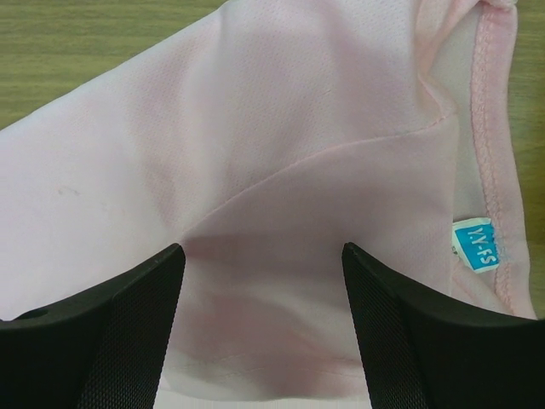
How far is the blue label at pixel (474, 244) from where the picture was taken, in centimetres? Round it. 14cm.
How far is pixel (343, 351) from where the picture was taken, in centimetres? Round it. 16cm.
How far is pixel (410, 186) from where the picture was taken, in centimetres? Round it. 13cm.
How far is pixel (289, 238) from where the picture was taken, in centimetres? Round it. 15cm.
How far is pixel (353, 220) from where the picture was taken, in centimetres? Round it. 14cm.
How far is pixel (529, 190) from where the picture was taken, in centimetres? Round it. 13cm.
